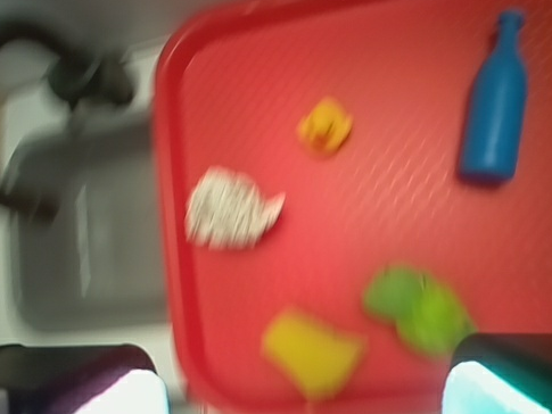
Which sits in front relative to the camera, pixel (140, 182) or pixel (270, 333)?
Pixel (270, 333).
how far is pixel (359, 35) from pixel (140, 182) in real life
~20.8 centimeters.
So which is further, pixel (87, 317) or pixel (236, 340)?
Pixel (87, 317).
How far does the camera sit from pixel (205, 249)?
~28.3 centimeters.
Checking: how far is pixel (535, 69) from my camera right now?
~24.3 centimeters.
What's the camera depth reading for pixel (359, 35)?
~27.6 centimeters.
